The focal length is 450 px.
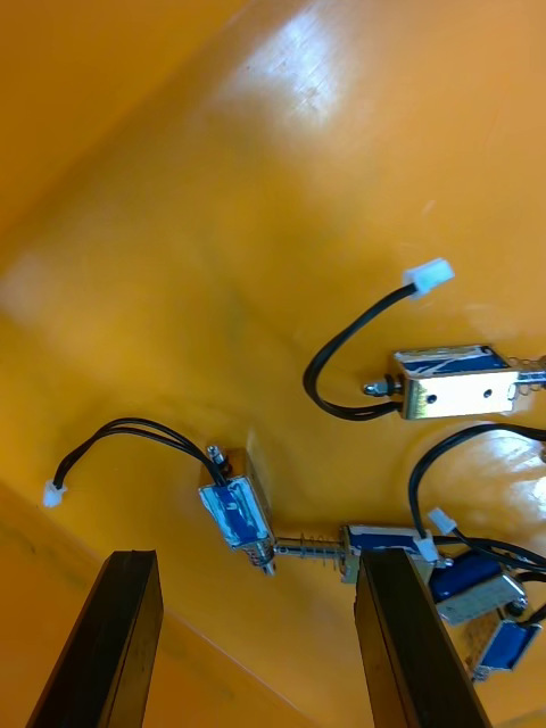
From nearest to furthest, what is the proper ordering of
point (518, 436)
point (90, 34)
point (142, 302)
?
1. point (90, 34)
2. point (142, 302)
3. point (518, 436)

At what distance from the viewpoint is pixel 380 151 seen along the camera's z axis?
10.5 centimetres

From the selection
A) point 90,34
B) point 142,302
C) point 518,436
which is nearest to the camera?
point 90,34

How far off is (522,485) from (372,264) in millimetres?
96

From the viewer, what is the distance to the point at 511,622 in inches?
6.34

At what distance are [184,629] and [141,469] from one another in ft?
0.266

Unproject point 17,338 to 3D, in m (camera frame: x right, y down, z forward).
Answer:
(-0.069, -0.004, 0.126)

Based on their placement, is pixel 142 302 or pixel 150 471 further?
pixel 150 471

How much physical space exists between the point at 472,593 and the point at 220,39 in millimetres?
181

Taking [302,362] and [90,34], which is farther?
[302,362]

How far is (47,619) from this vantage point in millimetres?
139

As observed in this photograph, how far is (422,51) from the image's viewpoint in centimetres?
9.6

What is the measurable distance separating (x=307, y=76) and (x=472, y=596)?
6.62 inches

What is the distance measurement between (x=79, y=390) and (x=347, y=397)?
80 millimetres

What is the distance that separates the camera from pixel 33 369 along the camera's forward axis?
0.130 m

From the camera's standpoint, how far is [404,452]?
144 millimetres

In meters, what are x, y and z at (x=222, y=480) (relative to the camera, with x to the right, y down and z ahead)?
(-0.012, 0.037, 0.131)

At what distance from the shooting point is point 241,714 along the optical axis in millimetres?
183

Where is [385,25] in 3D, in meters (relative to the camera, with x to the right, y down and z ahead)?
(0.026, -0.070, 0.094)

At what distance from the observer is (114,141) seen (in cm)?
10.4

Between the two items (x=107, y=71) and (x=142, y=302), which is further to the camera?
(x=142, y=302)

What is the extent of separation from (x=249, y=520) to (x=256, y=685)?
0.364 ft

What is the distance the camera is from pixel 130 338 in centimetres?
12.6
